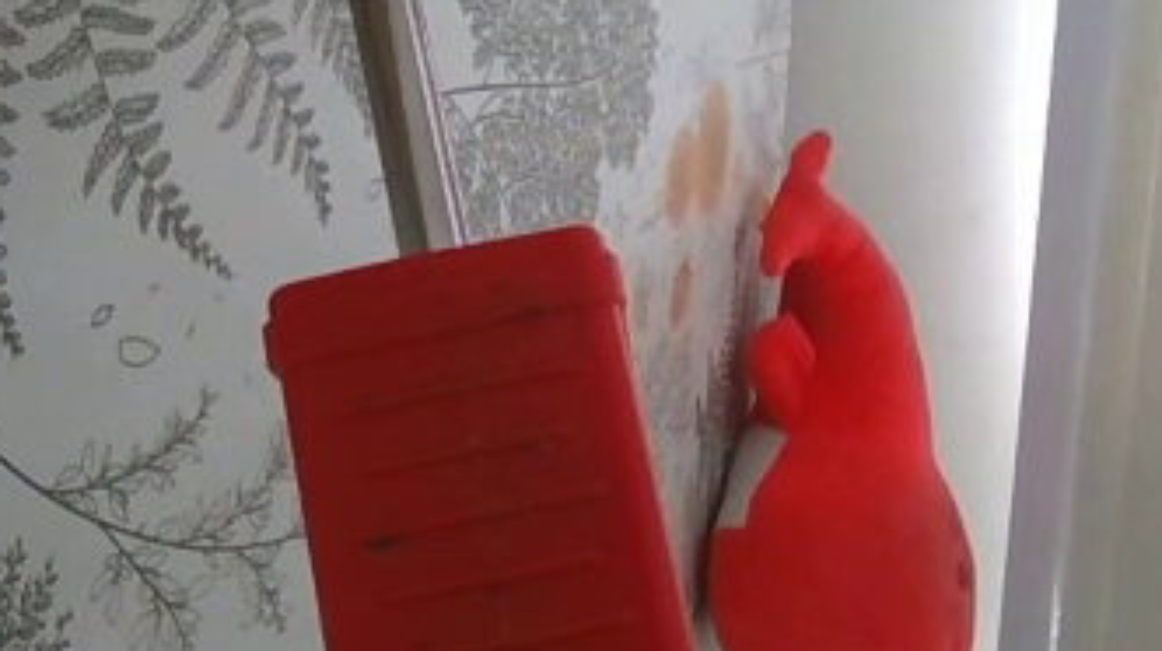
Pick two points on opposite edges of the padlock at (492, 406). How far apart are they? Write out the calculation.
Physical size ≈ 1.9 cm
Edges: (293, 441), (635, 382)
Size in pixels = sqrt((635 - 293)^2 + (441 - 382)^2) = 347 px
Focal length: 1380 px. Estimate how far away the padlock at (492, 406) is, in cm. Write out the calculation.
Distance from the camera = focal length * physical size / size in pixels = 1380 * 1.9 / 347 = 7.6 cm
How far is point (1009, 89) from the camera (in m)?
0.64
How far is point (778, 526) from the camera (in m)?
0.49
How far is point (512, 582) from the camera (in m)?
0.07
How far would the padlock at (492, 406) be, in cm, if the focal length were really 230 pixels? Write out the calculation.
Distance from the camera = focal length * physical size / size in pixels = 230 * 1.9 / 347 = 1.3 cm
